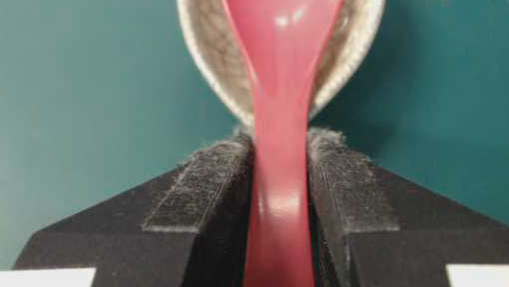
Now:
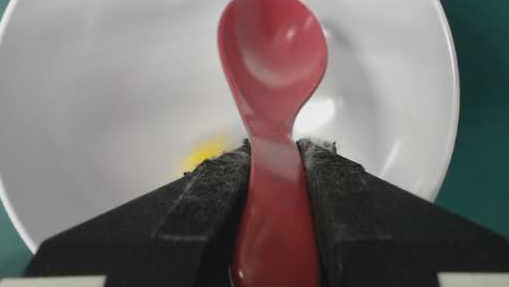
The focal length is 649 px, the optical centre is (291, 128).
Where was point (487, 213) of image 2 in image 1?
out of view
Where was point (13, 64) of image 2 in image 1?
out of view
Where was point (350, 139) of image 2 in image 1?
out of view
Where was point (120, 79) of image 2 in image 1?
out of view
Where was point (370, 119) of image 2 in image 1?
out of view
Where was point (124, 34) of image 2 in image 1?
out of view
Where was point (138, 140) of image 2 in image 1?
out of view
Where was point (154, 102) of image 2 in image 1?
out of view
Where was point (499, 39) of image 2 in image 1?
out of view
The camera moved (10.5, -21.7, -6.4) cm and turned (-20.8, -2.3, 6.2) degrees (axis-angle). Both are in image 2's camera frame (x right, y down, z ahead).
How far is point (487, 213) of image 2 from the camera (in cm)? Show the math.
Match in image 1: out of view, so can't triangulate
Estimated depth ≈ 26.5 cm
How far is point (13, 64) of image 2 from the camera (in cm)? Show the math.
Match in image 1: out of view, so can't triangulate
Estimated depth ≈ 22.0 cm
